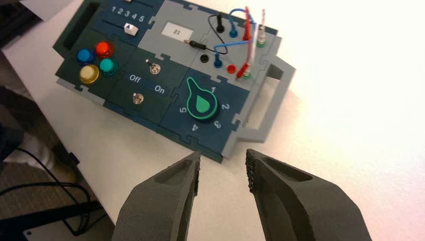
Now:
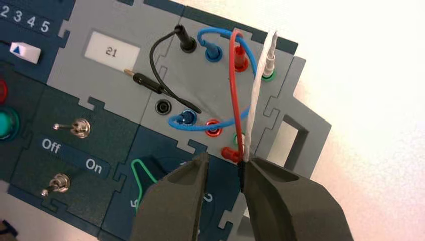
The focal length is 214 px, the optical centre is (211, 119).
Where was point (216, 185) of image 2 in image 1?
[231, 99]
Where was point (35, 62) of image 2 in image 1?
[134, 34]
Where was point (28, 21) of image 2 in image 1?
[133, 16]
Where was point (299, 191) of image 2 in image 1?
on the gripper
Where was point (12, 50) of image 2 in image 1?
[125, 26]
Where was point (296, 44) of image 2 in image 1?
[277, 30]
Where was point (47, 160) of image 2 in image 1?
[131, 86]
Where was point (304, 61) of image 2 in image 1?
[281, 38]
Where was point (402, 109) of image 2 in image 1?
[348, 84]
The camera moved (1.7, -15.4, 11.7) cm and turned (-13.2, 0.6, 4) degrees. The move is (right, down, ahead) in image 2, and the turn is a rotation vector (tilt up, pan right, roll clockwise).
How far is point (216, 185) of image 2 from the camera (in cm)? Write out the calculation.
In image 1: (231, 99)
Lens distortion: small
Corrected for the turn = (231, 99) rotated by (13.2, -0.6, -4) degrees = (226, 46)
Shift in y = 46 − 185 = -139 px
Pixels from centre = 46 − 119 = -73 px
Depth = (focal length × move down − pixels from centre × move ahead) / shift = (214 × (-15.4) − (-73) × 11.7) / (-139) = (-3295.6 − (-854.1)) / (-139) = -2441.5 / (-139) = 17.6 cm
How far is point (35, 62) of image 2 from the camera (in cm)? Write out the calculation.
In image 1: (134, 34)
Lens distortion: small
Corrected for the turn = (134, 34) rotated by (13.2, -0.6, -4) degrees = (113, -24)
Shift in y = -24 − 62 = -86 px
Pixels from centre = -24 − 119 = -143 px
Depth = (focal length × move down − pixels from centre × move ahead) / shift = (214 × (-15.4) − (-143) × 11.7) / (-86) = (-3295.6 − (-1673.1)) / (-86) = -1622.5 / (-86) = 18.9 cm
